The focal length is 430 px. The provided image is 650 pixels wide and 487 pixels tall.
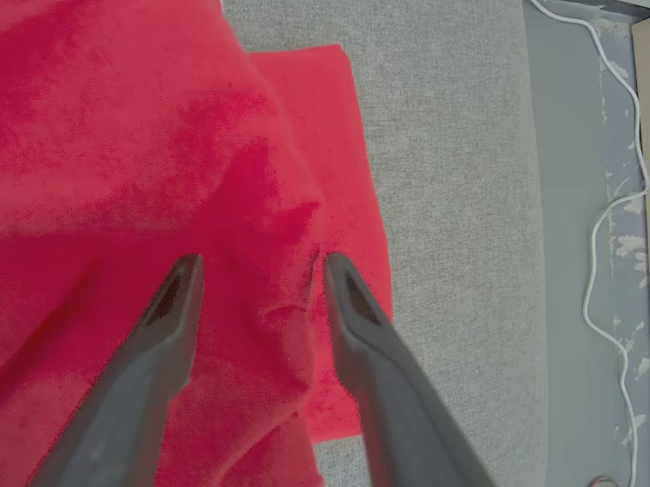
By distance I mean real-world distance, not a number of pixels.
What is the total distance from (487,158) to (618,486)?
0.760 metres

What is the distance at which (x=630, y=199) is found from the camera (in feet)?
2.409

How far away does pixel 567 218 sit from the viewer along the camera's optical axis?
0.685 m

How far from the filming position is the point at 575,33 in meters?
0.698

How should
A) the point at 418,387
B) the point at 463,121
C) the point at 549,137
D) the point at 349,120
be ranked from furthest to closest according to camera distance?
the point at 549,137 → the point at 463,121 → the point at 349,120 → the point at 418,387

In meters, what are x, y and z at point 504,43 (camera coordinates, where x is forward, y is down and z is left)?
(0.280, -0.128, -0.114)

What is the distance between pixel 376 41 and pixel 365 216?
107 millimetres

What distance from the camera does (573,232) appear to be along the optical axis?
2.265ft

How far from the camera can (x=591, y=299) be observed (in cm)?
70.9

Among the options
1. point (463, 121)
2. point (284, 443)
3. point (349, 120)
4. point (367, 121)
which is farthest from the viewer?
point (463, 121)

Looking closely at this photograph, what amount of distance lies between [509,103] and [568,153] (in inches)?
18.96

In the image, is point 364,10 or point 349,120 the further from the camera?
point 364,10

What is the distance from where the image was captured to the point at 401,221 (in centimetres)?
23.3

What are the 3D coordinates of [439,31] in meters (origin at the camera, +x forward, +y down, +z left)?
(0.252, -0.123, -0.067)

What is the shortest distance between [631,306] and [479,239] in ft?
2.071

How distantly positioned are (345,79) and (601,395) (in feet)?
2.441

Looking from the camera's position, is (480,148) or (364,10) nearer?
(364,10)

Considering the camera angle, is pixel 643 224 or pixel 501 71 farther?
pixel 643 224

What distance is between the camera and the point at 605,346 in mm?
722

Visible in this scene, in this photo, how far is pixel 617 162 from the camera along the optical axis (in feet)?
2.372

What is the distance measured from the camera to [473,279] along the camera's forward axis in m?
0.257

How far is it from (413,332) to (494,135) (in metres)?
0.129

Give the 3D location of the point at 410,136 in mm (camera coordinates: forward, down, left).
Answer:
(237, -58, -46)
